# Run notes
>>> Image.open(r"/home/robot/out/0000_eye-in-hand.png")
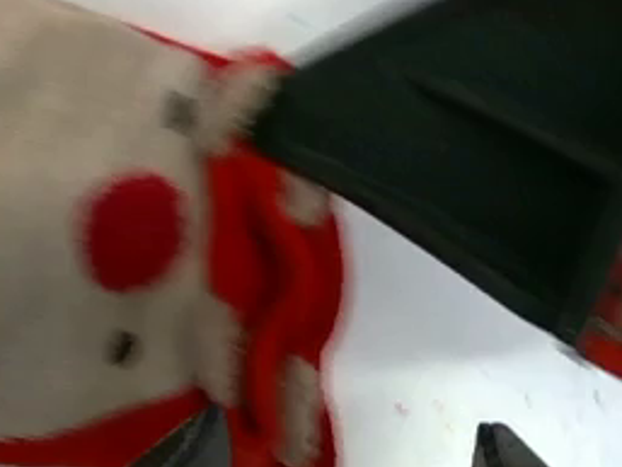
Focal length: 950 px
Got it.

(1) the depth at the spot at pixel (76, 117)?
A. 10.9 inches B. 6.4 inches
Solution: B
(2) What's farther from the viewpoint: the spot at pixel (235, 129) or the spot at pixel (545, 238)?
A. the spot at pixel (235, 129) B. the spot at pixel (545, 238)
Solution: A
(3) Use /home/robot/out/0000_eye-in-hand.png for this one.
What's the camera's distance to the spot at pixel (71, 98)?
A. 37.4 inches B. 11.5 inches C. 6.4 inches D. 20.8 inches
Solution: C
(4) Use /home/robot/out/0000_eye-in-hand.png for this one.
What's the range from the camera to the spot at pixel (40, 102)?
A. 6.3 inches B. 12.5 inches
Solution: A
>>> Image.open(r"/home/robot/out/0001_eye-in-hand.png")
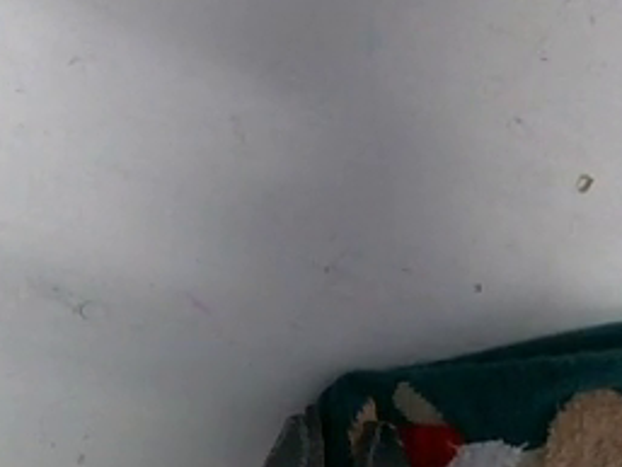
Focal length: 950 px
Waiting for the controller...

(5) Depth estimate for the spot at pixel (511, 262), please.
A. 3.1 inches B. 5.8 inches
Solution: B
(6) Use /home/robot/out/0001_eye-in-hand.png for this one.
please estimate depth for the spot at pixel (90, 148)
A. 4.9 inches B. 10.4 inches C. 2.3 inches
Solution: A
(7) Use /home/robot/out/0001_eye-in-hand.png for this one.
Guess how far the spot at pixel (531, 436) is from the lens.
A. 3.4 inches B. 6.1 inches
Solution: B
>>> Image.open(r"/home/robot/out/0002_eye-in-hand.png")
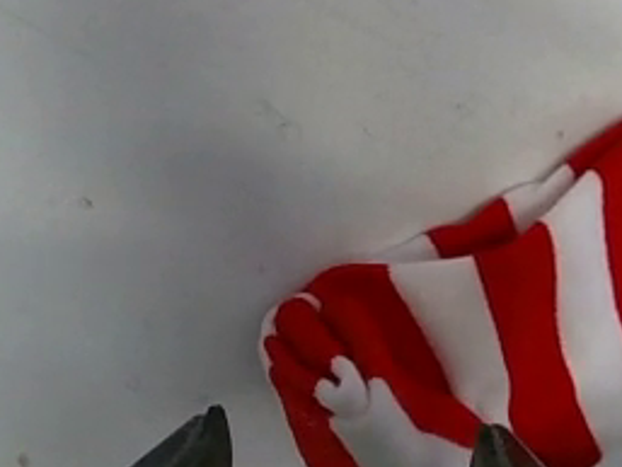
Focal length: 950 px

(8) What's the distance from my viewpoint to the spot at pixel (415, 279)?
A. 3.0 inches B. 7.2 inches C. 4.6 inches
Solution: B
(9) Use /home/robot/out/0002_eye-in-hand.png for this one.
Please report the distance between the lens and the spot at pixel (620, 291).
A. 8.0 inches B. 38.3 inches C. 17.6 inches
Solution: A
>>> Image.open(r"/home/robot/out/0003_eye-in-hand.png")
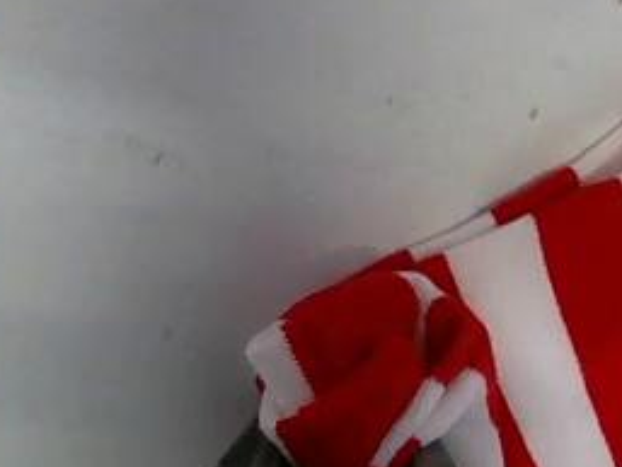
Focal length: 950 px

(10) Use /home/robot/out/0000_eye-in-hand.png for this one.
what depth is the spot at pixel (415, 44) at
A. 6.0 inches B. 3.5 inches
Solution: A
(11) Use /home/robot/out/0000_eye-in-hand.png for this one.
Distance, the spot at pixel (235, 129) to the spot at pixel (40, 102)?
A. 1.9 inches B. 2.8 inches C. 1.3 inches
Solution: C
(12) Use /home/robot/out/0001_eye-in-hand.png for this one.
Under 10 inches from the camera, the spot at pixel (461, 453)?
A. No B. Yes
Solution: B
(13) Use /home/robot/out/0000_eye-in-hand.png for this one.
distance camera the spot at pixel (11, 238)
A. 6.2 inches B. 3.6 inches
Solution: A
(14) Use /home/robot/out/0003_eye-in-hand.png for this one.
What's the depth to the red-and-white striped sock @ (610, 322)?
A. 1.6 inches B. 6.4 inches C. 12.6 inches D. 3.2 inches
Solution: B
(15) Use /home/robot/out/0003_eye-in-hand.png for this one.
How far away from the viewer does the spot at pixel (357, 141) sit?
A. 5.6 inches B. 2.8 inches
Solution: A
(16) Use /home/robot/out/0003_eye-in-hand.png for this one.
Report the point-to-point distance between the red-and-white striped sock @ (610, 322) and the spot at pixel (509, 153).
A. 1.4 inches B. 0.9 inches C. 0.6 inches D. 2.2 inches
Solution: A
